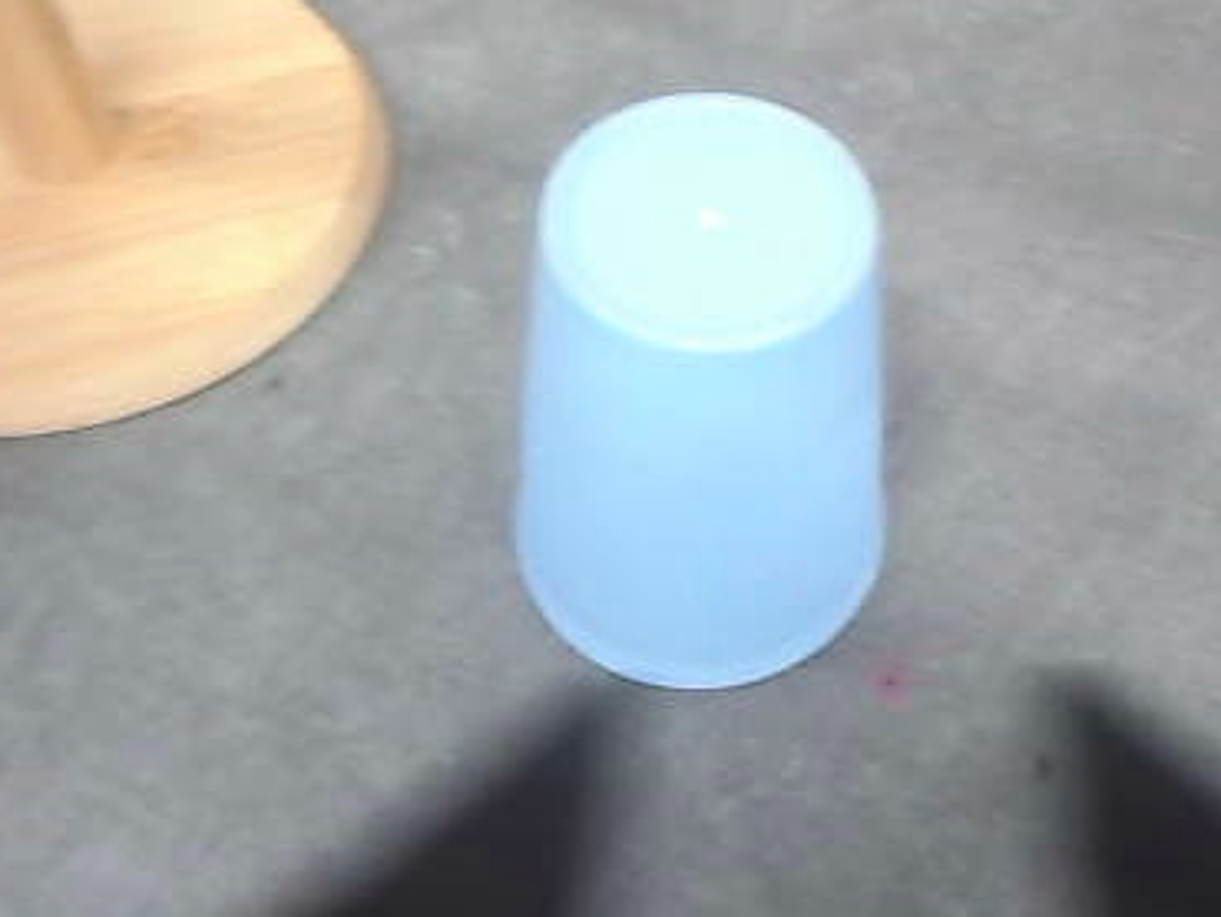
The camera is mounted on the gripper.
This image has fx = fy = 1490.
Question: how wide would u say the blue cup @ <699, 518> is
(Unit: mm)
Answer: 65 mm

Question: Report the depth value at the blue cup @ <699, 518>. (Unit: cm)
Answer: 27.1 cm

